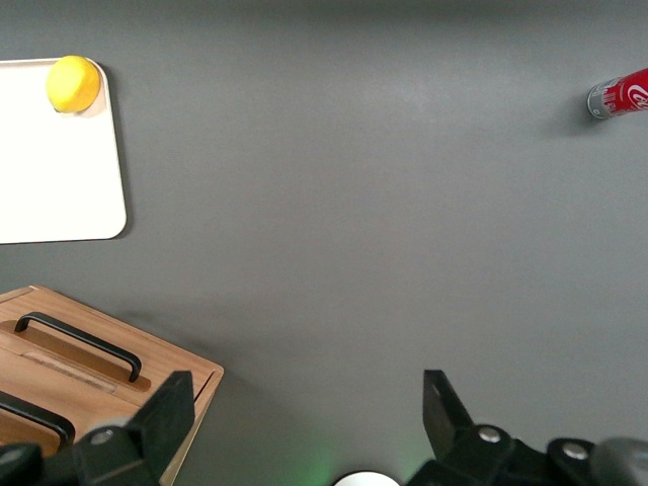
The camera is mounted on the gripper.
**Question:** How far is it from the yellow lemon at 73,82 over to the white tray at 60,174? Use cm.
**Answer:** 14.5

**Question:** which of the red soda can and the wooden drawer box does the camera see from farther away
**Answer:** red soda can

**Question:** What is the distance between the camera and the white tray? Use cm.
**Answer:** 59.1

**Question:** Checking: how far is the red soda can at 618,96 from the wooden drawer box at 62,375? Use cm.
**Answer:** 76.7

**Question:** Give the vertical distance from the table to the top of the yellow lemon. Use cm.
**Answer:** 4.3

